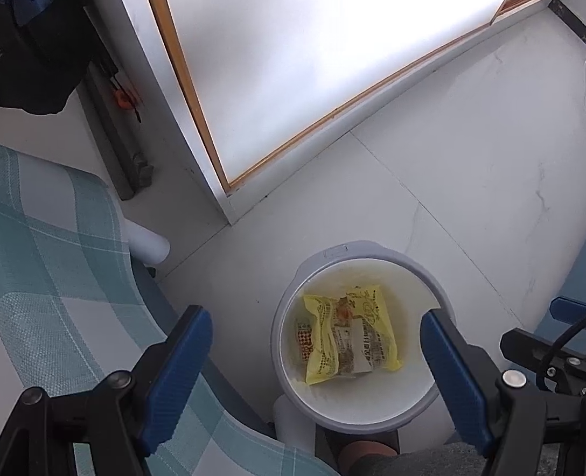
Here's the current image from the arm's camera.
What's the distance between the round white bin @ (413, 275) and the spot at pixel (544, 326)?
(1) 22.4 inches
(2) 15.6 inches

(2)

I need to know which is nearer the camera, the round white bin @ (413, 275) or the small red-and-white packet @ (304, 339).
(1) the small red-and-white packet
(2) the round white bin

(2)

What's the range from the camera to the spot at pixel (544, 326)?
(1) 11.2 inches
(2) 19.0 inches

(2)

Along the camera's optical axis, how much farther is the yellow snack wrapper @ (351, 336) than the wood-trimmed white panel @ (314, 23)?
(1) 3.7 inches
(2) 7.0 inches

(2)

